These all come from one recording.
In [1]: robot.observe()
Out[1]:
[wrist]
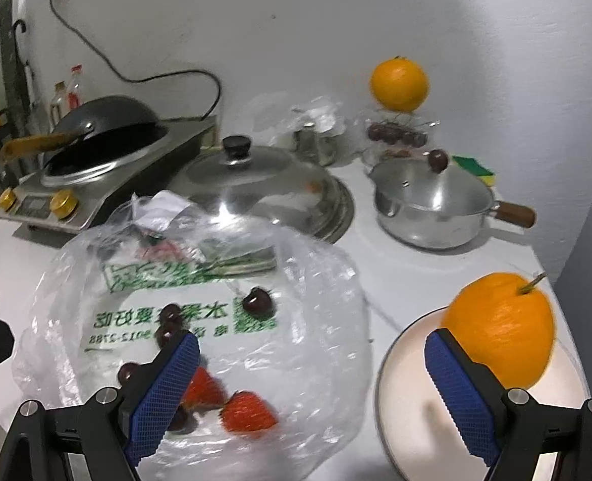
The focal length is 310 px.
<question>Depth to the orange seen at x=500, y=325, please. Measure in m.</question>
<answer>0.158</answer>
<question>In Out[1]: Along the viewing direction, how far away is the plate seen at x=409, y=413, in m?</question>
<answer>0.190</answer>
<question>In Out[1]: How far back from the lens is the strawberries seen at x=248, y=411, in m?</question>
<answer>0.182</answer>
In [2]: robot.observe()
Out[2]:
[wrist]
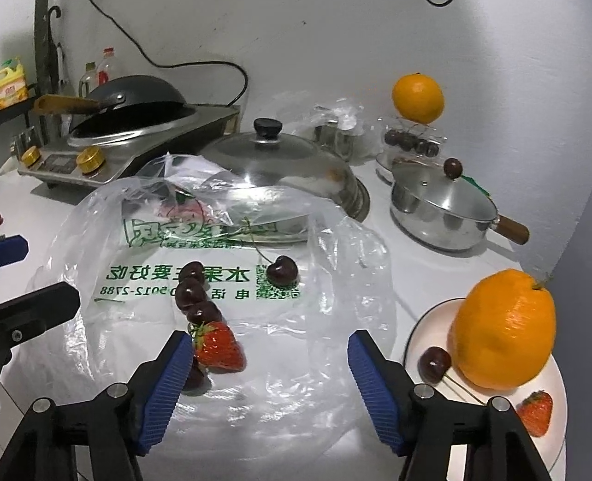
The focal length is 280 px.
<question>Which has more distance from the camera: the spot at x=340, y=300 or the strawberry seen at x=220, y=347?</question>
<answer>spot at x=340, y=300</answer>
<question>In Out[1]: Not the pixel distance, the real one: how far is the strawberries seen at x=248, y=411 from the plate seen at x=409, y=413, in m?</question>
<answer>0.115</answer>
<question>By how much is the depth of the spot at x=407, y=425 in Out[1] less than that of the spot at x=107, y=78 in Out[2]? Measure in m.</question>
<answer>0.412</answer>
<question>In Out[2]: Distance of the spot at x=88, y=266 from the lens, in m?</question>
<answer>0.198</answer>
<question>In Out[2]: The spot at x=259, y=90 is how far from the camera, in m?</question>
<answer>0.620</answer>
